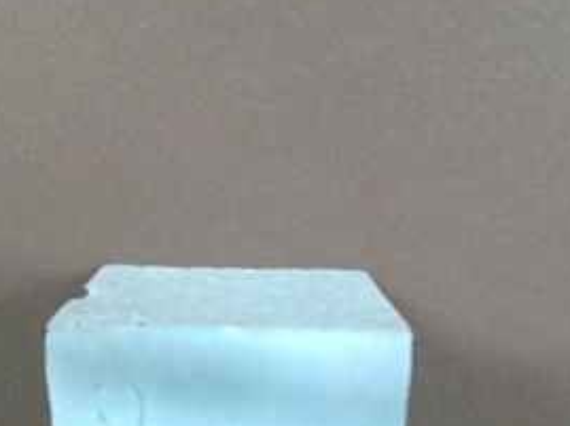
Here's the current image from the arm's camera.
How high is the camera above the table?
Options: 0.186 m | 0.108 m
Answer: 0.186 m
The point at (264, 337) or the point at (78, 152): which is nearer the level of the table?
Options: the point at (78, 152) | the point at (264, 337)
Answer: the point at (78, 152)
